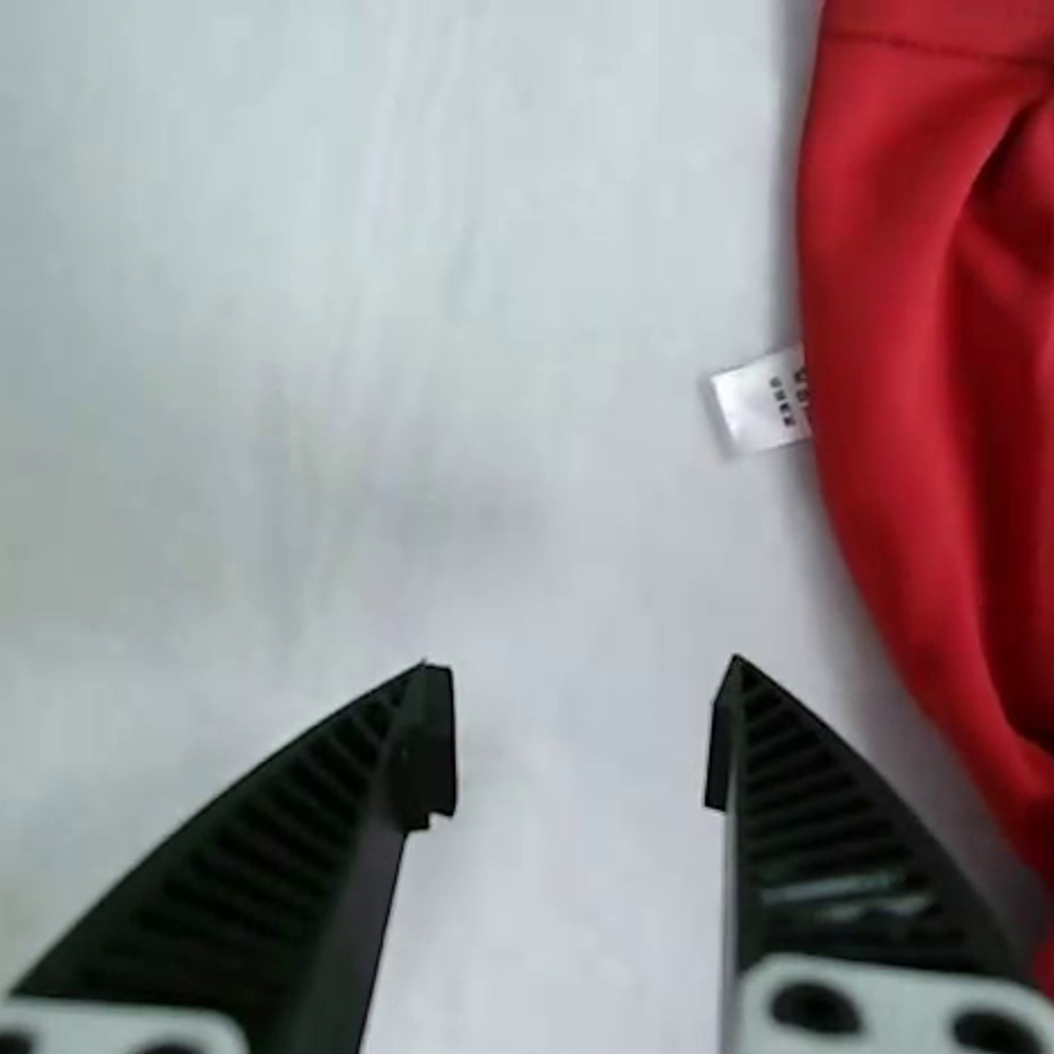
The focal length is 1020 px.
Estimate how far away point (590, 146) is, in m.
0.181
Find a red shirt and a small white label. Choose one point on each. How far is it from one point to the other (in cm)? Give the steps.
Red shirt: pixel (1007, 386), depth ≈ 17.5 cm
Small white label: pixel (762, 402), depth ≈ 17.8 cm
Difference across the image ≈ 4.0 cm
Depth difference = 17.8 - 17.5 = 0.3 cm
Total distance = √(difference across the image² + depth difference²) = √(4.0² + 0.3²) = 4.0 cm
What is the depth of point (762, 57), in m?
0.181
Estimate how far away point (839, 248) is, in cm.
17.6
